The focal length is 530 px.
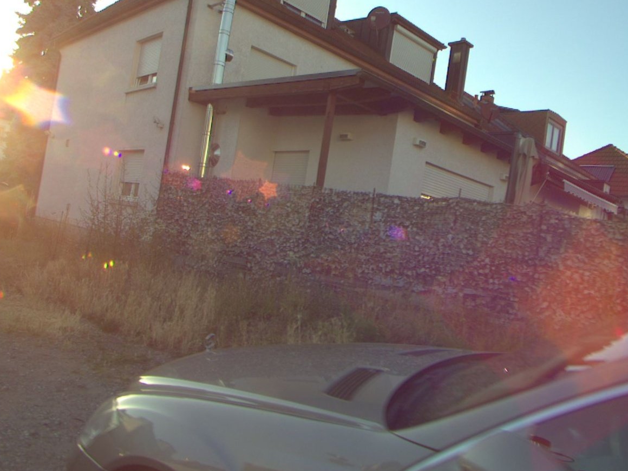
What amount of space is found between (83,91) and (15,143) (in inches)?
239

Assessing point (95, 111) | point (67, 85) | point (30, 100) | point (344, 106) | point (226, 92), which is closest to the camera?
point (344, 106)

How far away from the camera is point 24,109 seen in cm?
1961

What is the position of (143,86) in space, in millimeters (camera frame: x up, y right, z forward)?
(3511, -4191, 12941)

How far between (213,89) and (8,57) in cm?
1404

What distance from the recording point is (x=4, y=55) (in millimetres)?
19606

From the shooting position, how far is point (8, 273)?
9033mm

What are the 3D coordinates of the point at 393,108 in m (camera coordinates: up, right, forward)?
(1.98, 1.27, 8.61)

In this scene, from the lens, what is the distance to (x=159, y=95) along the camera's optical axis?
38.5ft

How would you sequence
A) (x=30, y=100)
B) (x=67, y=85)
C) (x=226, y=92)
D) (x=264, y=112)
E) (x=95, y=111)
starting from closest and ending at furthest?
(x=226, y=92), (x=264, y=112), (x=95, y=111), (x=67, y=85), (x=30, y=100)

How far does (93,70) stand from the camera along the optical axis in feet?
48.5

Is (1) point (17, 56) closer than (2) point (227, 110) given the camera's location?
No

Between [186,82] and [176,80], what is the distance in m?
0.48

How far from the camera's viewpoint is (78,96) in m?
15.4

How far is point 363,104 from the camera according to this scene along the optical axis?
332 inches

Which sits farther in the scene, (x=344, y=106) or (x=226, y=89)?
(x=226, y=89)

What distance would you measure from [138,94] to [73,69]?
493 centimetres

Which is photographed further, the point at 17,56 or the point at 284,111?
the point at 17,56

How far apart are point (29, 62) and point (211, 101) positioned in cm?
1348

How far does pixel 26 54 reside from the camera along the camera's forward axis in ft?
66.1

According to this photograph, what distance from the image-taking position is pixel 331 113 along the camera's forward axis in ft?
26.5

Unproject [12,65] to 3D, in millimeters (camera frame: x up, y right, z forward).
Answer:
(6331, -11691, 20329)

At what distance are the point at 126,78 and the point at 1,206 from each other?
14.3ft
